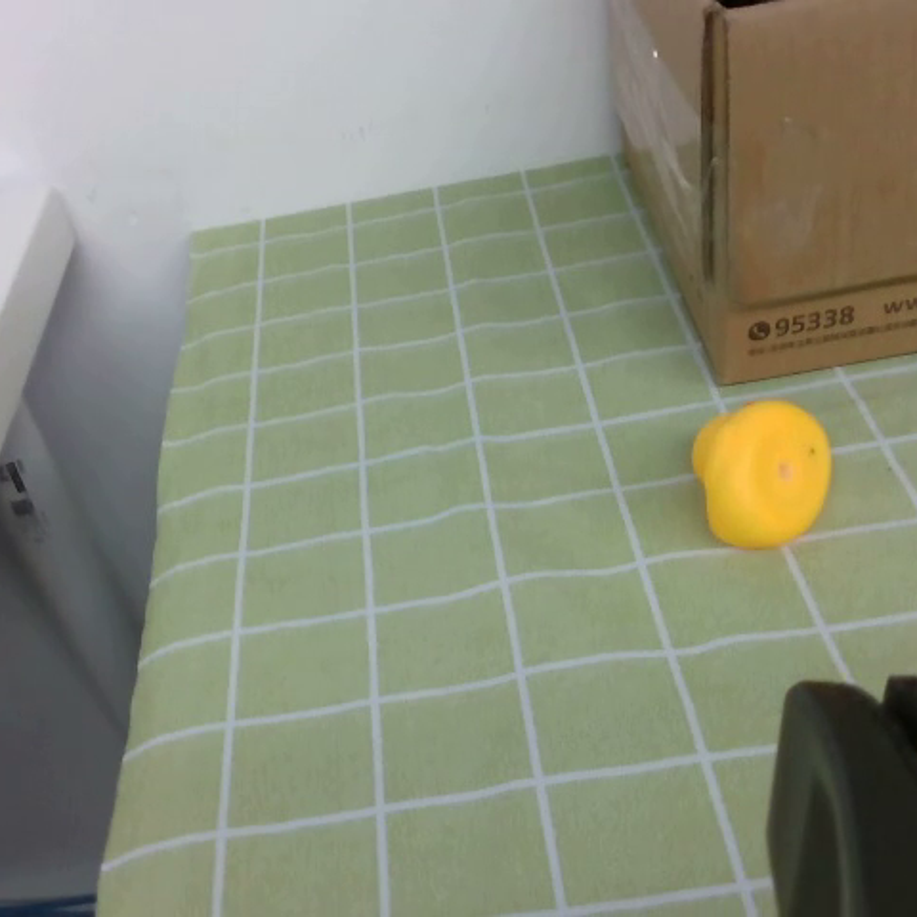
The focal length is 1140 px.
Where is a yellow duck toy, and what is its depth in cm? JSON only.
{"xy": [761, 472], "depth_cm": 37.8}
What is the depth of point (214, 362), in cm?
53.5
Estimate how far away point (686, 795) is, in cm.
32.9
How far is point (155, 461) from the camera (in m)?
0.720
